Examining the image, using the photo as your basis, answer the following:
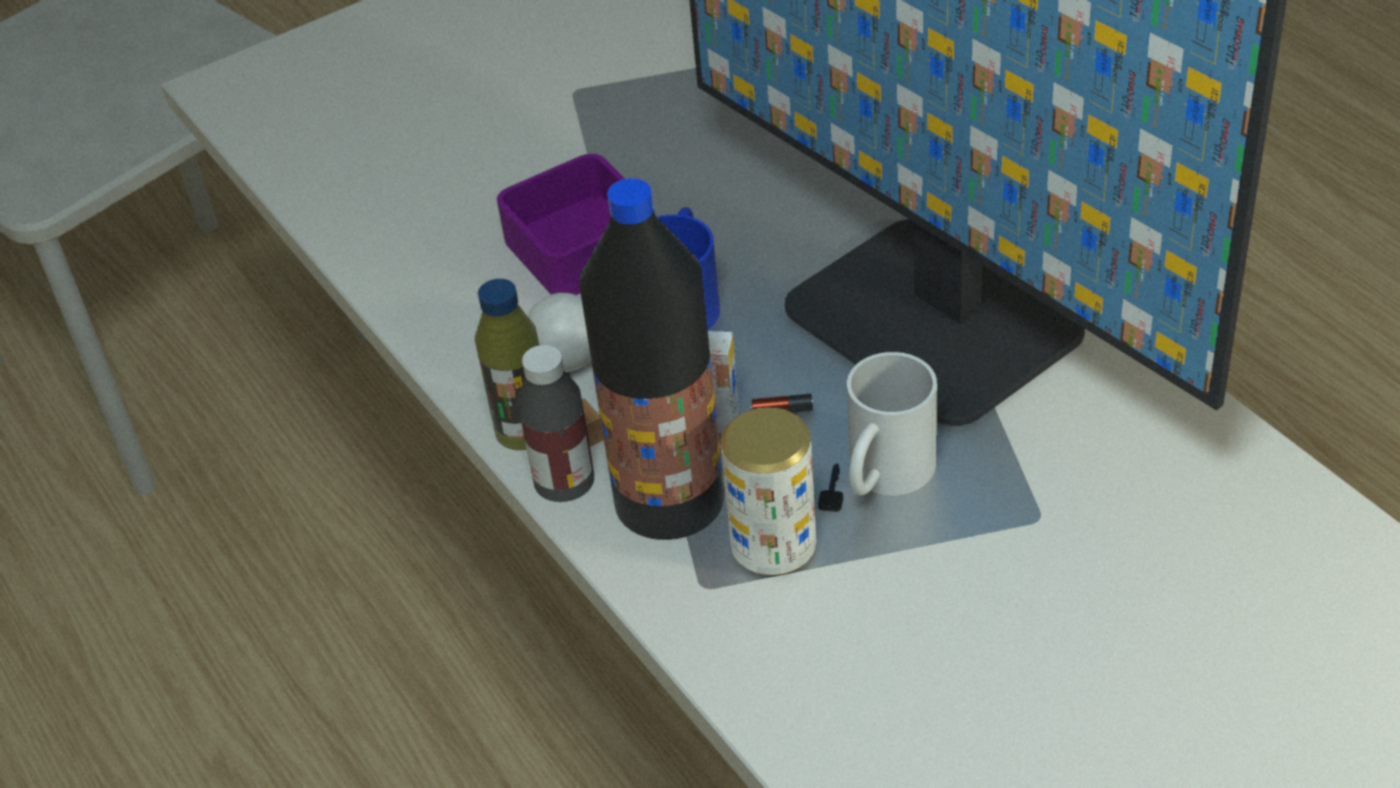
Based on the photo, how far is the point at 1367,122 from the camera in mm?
2935

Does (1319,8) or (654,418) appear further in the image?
(1319,8)

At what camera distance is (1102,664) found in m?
1.409

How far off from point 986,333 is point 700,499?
1.014ft

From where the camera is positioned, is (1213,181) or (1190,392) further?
(1190,392)

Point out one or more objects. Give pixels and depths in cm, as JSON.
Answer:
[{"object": "bottle", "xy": [503, 356], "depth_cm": 153.2}, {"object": "mug", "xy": [891, 437], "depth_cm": 149.5}]

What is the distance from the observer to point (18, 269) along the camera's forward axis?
9.620 ft

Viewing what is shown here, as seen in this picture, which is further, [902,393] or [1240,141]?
[902,393]

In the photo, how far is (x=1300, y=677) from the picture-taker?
138.8 centimetres

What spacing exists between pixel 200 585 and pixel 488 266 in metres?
0.883

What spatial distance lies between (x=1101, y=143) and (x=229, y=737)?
4.451 ft

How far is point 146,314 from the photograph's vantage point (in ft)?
9.305

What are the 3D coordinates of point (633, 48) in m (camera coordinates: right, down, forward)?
(-0.068, -0.353, 2.003)

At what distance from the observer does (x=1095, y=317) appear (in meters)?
1.492

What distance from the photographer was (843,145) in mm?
1638

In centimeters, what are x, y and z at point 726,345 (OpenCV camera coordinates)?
(2.1, -3.8, 154.5)

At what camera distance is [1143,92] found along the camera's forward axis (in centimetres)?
132.4

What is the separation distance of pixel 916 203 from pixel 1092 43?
0.289m
